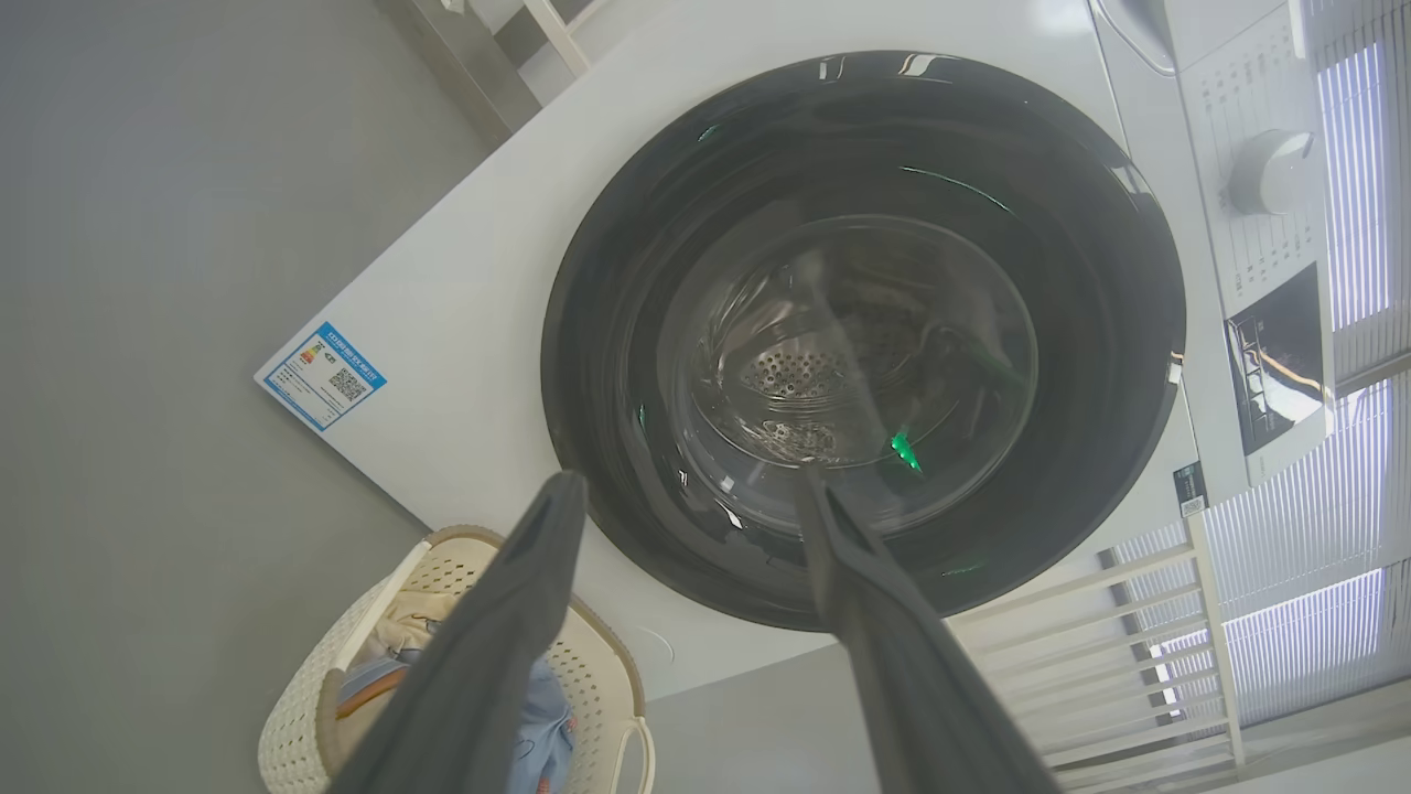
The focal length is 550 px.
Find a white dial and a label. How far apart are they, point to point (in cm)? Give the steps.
White dial: at (1275, 174), depth: about 32.0 cm
Label: at (325, 378), depth: about 46.7 cm
Offset in the image plane: about 69.9 cm
Depth offset = 46.7 - 32.0 = 14.7 cm
Straight-line distance = sqrt(offset in the image plane^2 + depth offset^2) = sqrt(69.9^2 + 14.7^2) = 71.4 cm
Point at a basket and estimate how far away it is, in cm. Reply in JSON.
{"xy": [301, 753], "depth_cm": 31.8}
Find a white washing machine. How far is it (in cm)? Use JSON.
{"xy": [898, 240], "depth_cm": 38.4}
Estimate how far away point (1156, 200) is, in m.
0.318
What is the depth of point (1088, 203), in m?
0.319
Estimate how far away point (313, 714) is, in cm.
31.8
